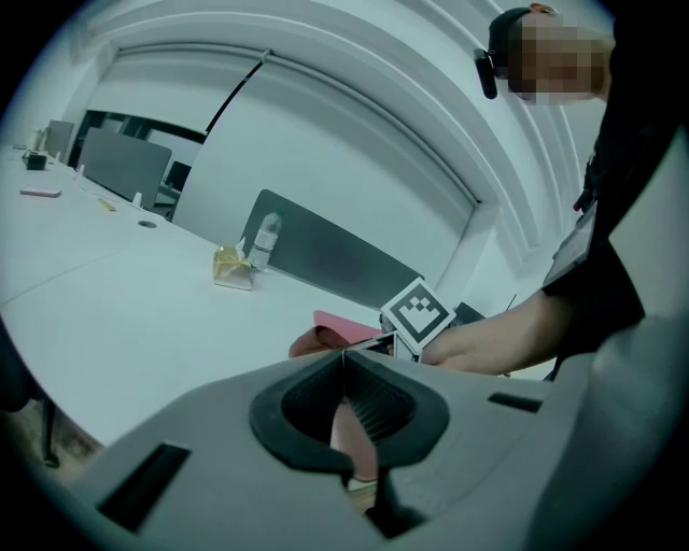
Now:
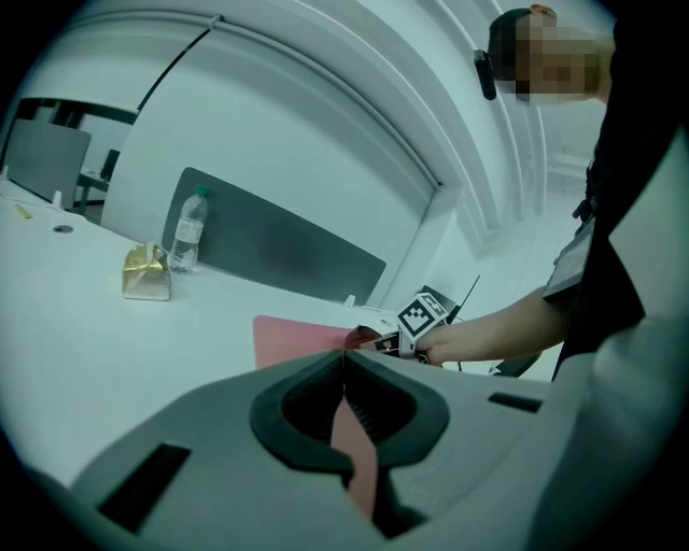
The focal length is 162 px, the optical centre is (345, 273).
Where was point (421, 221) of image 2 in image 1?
[461, 238]
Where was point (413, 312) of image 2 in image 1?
moved
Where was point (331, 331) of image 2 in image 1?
[372, 331]
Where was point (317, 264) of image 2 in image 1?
[363, 274]
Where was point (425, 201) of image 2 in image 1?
[465, 219]
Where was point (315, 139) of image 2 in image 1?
[363, 164]
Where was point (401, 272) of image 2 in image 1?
[440, 287]
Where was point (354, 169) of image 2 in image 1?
[397, 190]
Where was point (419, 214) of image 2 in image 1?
[459, 232]
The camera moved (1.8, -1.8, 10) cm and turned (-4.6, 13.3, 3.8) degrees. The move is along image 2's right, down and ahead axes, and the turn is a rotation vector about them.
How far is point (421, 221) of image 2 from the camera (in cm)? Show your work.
Match in image 1: (461, 238)
Lens distortion: too large to triangulate
Estimated depth ≈ 116.8 cm
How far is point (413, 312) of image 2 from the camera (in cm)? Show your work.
Match in image 1: it moved, so can't triangulate
Estimated depth ≈ 28.4 cm
